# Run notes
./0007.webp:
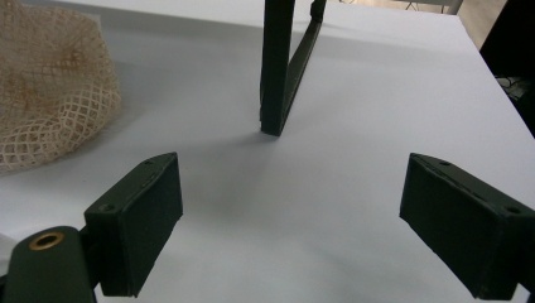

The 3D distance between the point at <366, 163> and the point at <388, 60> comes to 0.14 m.
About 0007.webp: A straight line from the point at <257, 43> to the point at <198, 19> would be 0.09 m long.
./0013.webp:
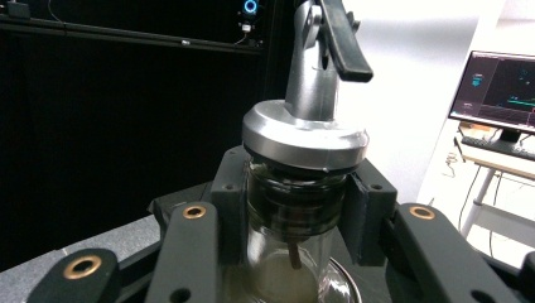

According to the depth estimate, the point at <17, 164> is 0.98 m from the camera.
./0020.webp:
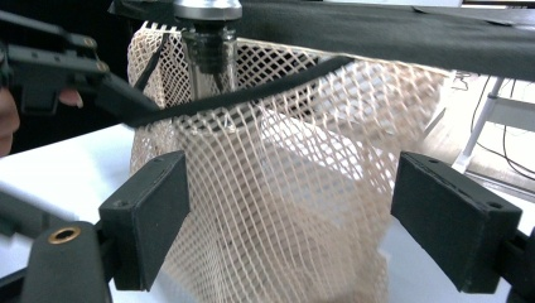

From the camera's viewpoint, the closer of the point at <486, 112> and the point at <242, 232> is the point at <242, 232>.
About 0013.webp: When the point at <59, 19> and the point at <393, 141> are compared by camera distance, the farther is the point at <393, 141>.
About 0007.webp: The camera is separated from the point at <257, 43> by 0.27 m.
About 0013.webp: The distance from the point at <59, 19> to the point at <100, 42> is 0.13 m.
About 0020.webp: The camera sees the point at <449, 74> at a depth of 0.11 m.
